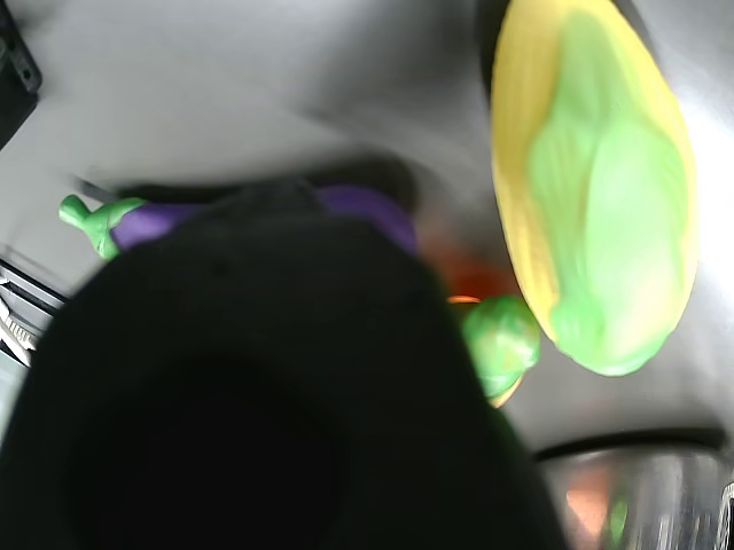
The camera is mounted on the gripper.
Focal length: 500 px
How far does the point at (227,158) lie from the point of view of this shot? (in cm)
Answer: 15.4
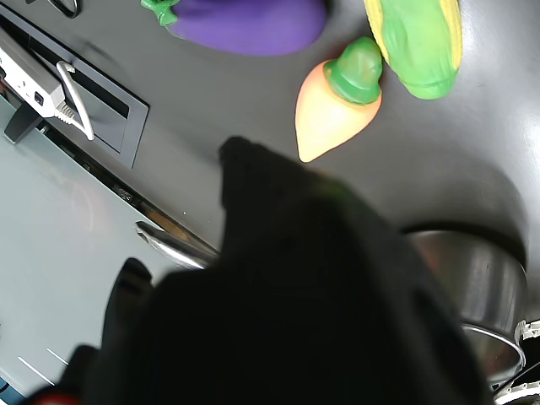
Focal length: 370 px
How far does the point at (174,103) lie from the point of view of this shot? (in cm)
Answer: 34.5
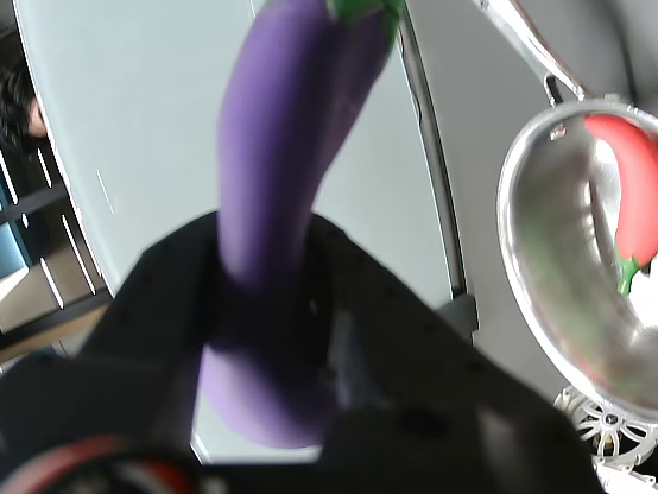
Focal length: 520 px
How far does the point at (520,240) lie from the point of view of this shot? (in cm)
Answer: 36.0
